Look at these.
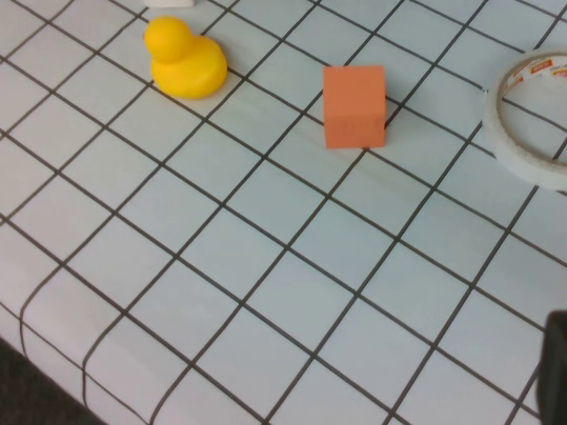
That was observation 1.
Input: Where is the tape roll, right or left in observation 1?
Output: right
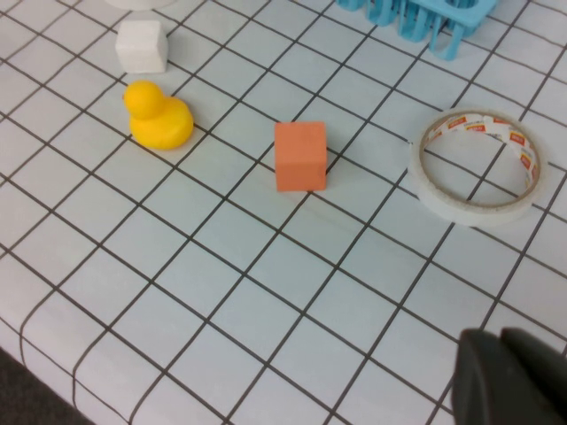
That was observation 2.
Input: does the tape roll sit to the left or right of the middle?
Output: right
